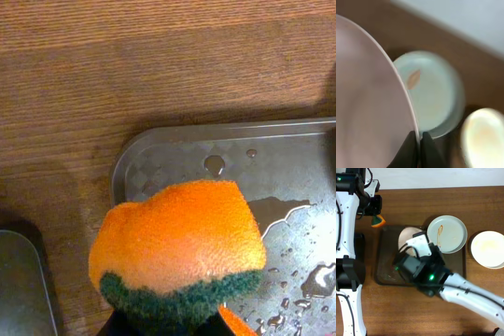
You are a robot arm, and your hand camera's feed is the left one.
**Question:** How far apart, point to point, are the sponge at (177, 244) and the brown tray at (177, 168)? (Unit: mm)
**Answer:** Just about 208 millimetres.

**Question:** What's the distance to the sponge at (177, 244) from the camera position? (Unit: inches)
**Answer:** Maybe 2.8 inches.

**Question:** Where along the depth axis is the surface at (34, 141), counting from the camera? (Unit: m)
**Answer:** Roughly 0.258 metres from the viewpoint.

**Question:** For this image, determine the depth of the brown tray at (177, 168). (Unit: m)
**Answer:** Approximately 0.277 metres.

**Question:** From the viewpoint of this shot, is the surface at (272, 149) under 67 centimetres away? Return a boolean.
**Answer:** true

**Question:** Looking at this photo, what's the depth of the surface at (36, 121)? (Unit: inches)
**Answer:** Roughly 10.1 inches.

